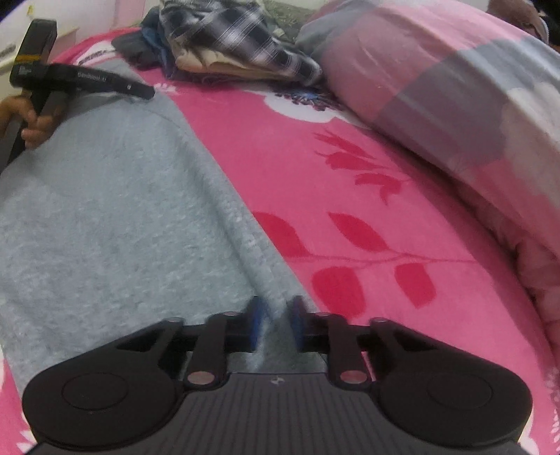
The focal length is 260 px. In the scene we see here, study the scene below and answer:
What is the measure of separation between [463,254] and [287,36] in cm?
69.2

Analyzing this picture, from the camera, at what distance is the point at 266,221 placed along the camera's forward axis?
0.709 ft

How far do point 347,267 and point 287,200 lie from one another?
0.08 meters

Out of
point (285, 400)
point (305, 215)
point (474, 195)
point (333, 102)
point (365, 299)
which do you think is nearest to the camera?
point (285, 400)

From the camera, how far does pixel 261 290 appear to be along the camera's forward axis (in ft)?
0.46

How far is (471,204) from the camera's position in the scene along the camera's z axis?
31.0 cm

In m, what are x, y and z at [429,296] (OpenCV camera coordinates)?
(0.143, 0.053, 0.213)

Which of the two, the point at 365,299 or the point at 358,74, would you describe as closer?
the point at 365,299

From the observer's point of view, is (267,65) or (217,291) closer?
(217,291)

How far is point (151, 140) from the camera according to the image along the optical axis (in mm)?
211

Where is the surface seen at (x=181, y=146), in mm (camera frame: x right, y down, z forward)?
(-84, -82, 209)

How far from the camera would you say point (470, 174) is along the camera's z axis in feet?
0.84

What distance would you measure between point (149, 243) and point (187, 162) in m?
0.08

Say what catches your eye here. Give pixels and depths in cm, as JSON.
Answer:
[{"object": "pink floral blanket", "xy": [350, 196], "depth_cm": 26.8}, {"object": "grey garment", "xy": [105, 217], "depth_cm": 16.0}]

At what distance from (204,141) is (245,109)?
106 mm

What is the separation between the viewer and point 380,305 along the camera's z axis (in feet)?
0.64

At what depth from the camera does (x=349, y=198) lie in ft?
0.87

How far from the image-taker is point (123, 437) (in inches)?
1.29
